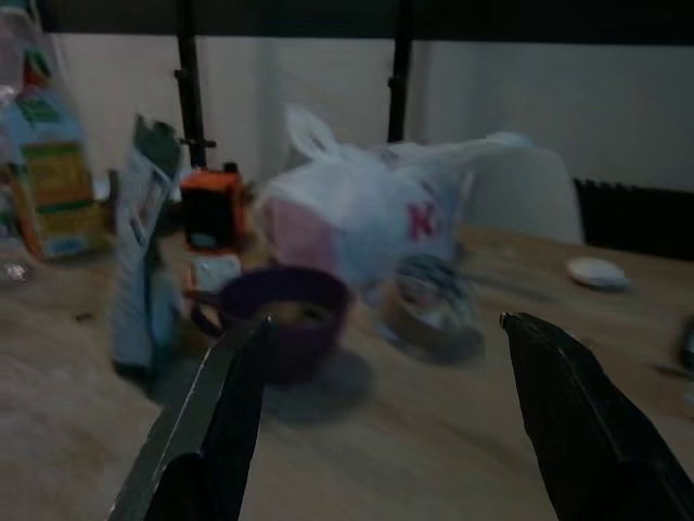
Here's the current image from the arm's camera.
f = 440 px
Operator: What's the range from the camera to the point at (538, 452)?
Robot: roughly 8.9 cm
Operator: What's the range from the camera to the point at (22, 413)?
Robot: roughly 29.4 cm
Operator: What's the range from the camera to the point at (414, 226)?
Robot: roughly 45.4 cm
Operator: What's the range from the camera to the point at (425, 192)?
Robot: roughly 47.8 cm
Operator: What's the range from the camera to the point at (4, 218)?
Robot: roughly 46.1 cm
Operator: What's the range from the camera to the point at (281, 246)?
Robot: roughly 47.3 cm
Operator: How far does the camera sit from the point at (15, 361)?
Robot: roughly 34.2 cm
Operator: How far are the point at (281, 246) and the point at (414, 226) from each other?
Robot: roughly 14.3 cm
